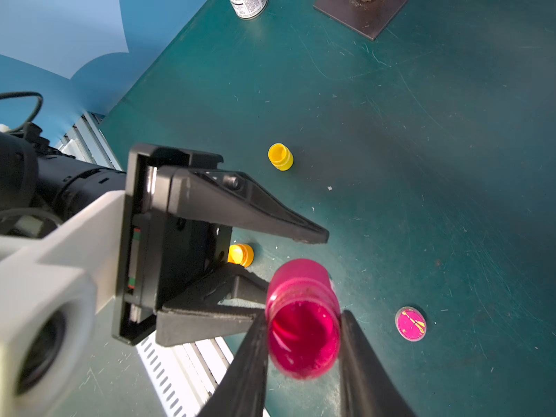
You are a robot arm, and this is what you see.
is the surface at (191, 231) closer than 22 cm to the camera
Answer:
Yes
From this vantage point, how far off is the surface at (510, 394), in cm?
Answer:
24.2 cm
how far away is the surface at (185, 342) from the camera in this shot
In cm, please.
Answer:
13.6 cm
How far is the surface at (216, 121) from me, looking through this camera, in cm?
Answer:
45.2 cm
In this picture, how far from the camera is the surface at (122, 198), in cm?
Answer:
12.4 cm
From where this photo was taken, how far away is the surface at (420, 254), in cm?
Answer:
29.4 cm
